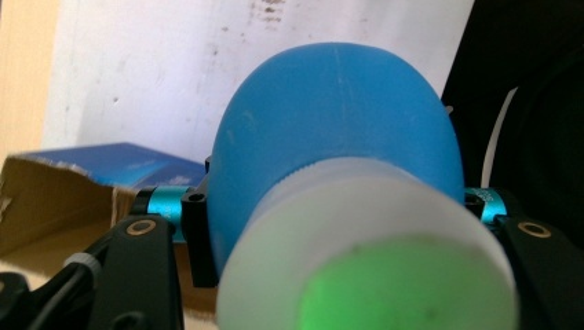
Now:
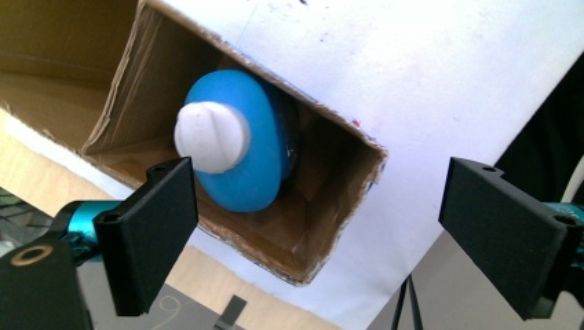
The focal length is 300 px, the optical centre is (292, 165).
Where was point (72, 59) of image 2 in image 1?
[71, 210]
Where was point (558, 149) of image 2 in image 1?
[467, 154]
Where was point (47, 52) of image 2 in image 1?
[54, 215]
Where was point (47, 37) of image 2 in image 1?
[52, 206]
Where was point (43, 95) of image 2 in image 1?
[60, 251]
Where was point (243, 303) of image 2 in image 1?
out of view
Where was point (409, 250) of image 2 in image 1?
hidden
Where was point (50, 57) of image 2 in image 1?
[56, 216]
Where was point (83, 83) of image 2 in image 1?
[82, 221]
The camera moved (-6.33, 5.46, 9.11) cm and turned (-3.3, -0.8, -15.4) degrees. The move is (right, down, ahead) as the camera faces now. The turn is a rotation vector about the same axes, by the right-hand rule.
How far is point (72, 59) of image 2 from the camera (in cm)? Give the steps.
Match in image 1: (71, 210)
Lens distortion: small
With the camera's turn undone = (71, 210) rotated by (3.3, 0.8, 15.4) degrees = (76, 133)
Disparity in y = 133 - 59 = 74 px
Pixels from centre = 133 - 165 = -32 px
Depth = (focal length * move down - pixels from centre * move ahead) / disparity = (300 * 5.46 - (-32) * 9.11) / 74 = (1638 - (-291.52)) / 74 = 1929.52 / 74 = 26.1 cm
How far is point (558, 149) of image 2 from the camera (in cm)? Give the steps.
Match in image 1: (467, 154)
Lens distortion: small
With the camera's turn undone = (467, 154) rotated by (3.3, 0.8, 15.4) degrees = (471, 185)
Disparity in x = 471 - 558 = -87 px
Pixels from centre = 471 - 292 = 179 px
Depth = (focal length * move right - pixels from centre * move ahead) / disparity = (300 * (-6.33) - 179 * 9.11) / (-87) = (-1899 - 1630.69) / (-87) = -3529.69 / (-87) = 40.6 cm
